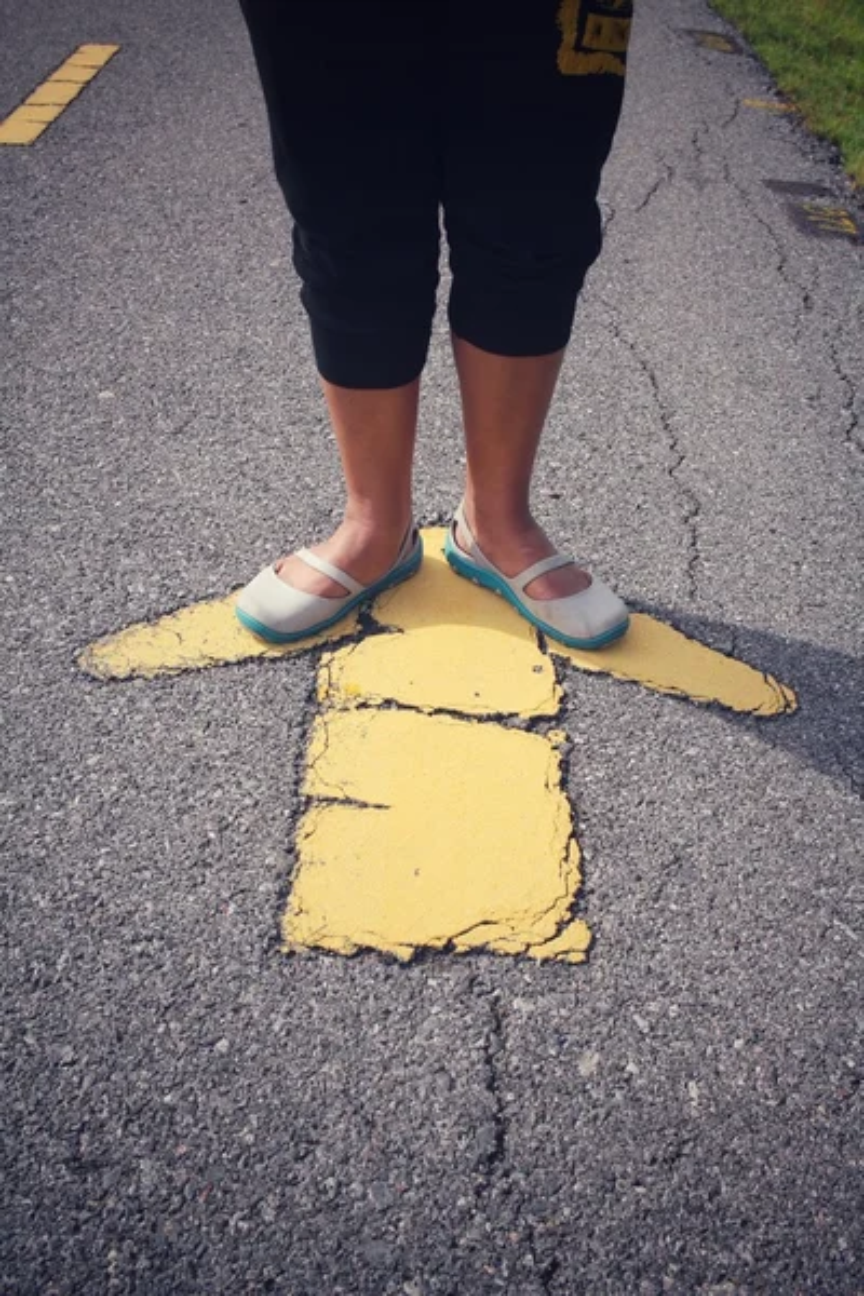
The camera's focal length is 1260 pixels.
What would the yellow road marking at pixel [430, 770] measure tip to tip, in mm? 748 millimeters
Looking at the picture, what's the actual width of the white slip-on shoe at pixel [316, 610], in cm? 9.4 centimeters
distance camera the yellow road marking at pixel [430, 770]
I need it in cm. 132.6 centimeters
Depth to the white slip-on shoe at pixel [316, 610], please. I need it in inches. 56.7 inches
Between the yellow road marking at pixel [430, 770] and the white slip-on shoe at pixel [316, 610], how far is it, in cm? 24.3 centimeters
